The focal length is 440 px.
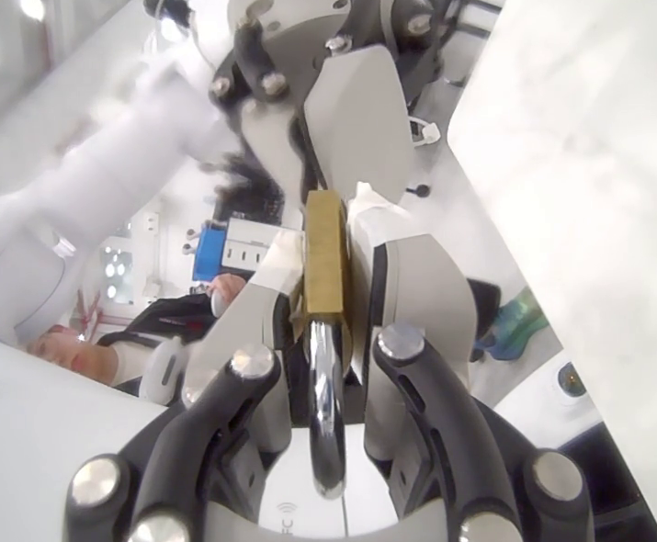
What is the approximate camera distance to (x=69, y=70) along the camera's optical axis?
15.421ft

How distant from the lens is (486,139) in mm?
459

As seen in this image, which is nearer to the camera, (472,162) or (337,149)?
(337,149)

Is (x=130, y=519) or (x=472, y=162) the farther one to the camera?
(x=472, y=162)

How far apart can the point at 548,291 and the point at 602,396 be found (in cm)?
9.1

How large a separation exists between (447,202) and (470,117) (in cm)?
151.1

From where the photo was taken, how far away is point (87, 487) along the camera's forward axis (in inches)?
2.82

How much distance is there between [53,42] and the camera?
4.604 metres

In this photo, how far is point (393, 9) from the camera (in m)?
0.152

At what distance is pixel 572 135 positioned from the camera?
33.5 cm

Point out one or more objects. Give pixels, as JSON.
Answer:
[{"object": "silver steel shackle", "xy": [328, 417]}]

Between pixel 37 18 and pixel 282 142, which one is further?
pixel 37 18

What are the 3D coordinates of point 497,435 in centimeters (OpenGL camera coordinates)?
(3.1, -3.0, -8.0)

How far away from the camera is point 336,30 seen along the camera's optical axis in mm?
153

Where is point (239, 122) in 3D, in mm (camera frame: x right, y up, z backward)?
(-34, 56, -164)

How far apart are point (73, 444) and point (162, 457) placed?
27.0cm

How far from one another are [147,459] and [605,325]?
0.299 meters

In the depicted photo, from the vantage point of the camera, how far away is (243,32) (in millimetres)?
156
